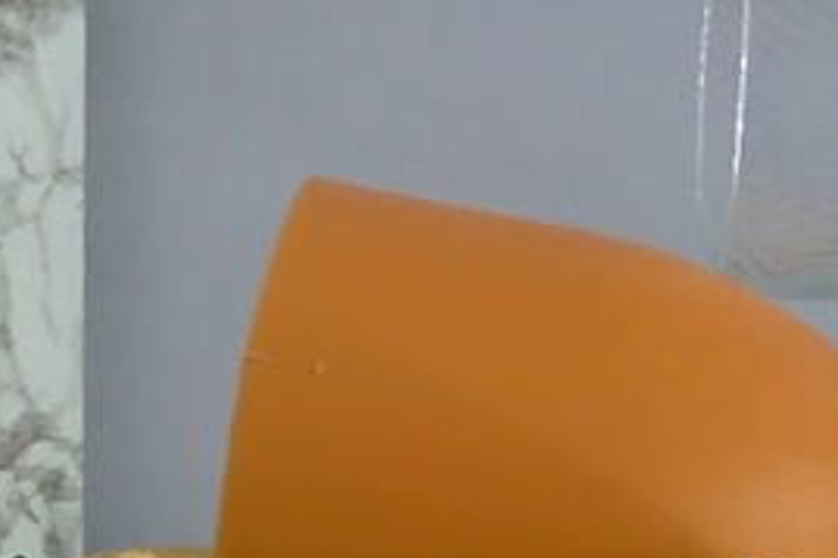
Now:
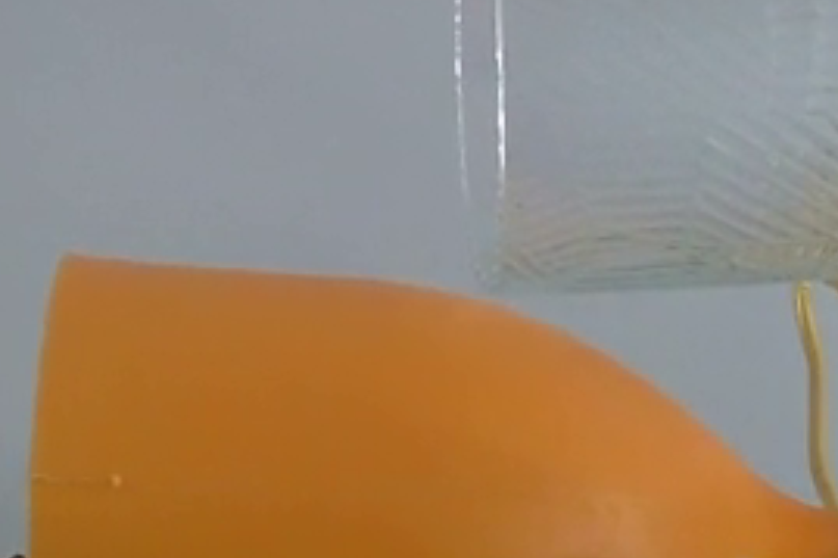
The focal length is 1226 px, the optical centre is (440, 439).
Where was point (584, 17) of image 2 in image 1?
[833, 16]
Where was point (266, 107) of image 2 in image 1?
[508, 140]
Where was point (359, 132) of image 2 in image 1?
[597, 169]
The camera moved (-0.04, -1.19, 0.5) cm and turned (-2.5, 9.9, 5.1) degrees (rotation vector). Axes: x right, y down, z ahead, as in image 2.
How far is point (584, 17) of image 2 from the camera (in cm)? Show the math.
Match in image 1: (833, 16)
Lens distortion: small
Corrected for the turn = (833, 16) rotated by (2.5, -9.9, -5.1) degrees = (574, -52)
Parallax in y = -52 - 17 = -69 px
Pixels from centre = -52 - 439 = -491 px
Depth = (focal length * move down - pixels from centre * move ahead) / parallax = (1226 * (-1.19) - (-491) * 0.5) / (-69) = (-1458.94 - (-245.5)) / (-69) = -1213.44 / (-69) = 17.6 cm
